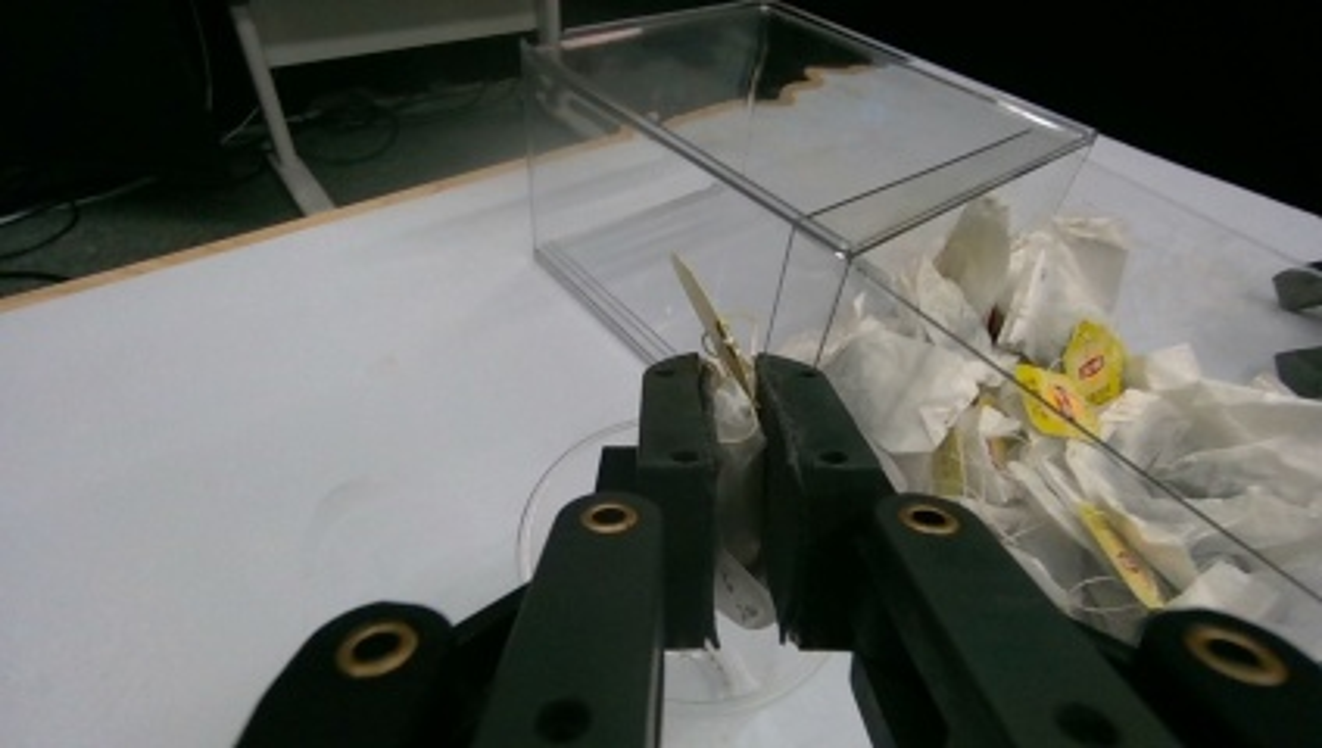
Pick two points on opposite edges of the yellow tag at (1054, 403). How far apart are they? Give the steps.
Real size ~ 3.0 cm
Edge pixels: (1030, 365), (1077, 439)
Apparent size = sqrt((1077 - 1030)**2 + (439 - 365)**2) = 88 px
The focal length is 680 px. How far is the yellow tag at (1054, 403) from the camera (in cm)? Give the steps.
Depth = focal length * real size / apparent size = 680 * 3.0 / 88 = 23.2 cm
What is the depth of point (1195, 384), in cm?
23.4
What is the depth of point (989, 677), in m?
0.050
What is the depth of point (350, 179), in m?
1.643
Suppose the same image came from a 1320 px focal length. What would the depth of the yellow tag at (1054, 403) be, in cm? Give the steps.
Depth = focal length * real size / apparent size = 1320 * 3.0 / 88 = 45.0 cm
